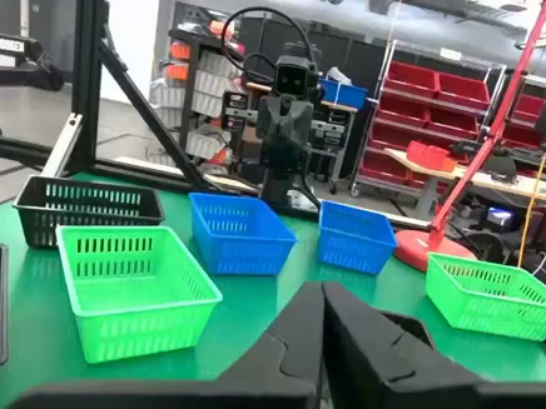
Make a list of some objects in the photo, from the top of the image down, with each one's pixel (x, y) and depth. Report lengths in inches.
1. red plastic bin: [416, 80], 154.4 in
2. red plastic bin: [463, 91], 150.1 in
3. red plastic bin: [529, 108], 149.6 in
4. red plastic bin: [391, 108], 160.6 in
5. red plastic bin: [457, 125], 151.8 in
6. red plastic bin: [377, 165], 175.5 in
7. black plastic basket: [44, 204], 20.0 in
8. blue plastic basket: [232, 234], 23.9 in
9. blue plastic bin: [350, 238], 21.9 in
10. green plastic basket: [134, 290], 16.3 in

